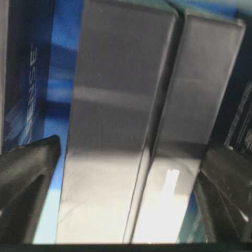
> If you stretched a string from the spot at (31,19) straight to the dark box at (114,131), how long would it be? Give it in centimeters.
The distance is about 6.5 centimeters.
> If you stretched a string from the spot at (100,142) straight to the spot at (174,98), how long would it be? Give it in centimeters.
The distance is about 3.3 centimeters.
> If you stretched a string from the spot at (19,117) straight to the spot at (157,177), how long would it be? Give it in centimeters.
The distance is about 6.8 centimeters.
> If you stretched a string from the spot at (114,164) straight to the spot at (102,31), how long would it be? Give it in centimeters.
The distance is about 5.2 centimeters.
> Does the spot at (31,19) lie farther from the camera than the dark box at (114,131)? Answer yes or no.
Yes
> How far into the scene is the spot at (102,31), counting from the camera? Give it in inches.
I'd say 4.5 inches.
